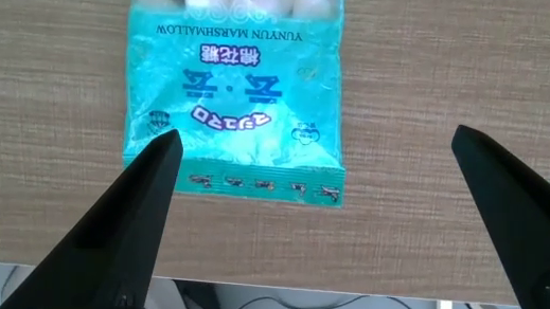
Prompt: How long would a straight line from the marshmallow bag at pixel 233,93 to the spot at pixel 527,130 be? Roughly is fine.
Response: 192 millimeters

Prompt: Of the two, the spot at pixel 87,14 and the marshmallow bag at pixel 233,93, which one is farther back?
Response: The spot at pixel 87,14

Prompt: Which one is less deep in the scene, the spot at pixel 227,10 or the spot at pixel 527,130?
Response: The spot at pixel 227,10

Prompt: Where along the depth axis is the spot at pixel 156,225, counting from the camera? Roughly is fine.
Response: 97 millimeters

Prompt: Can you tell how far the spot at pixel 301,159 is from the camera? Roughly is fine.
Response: 208 millimeters

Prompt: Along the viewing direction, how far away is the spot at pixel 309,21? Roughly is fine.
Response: 194 millimeters

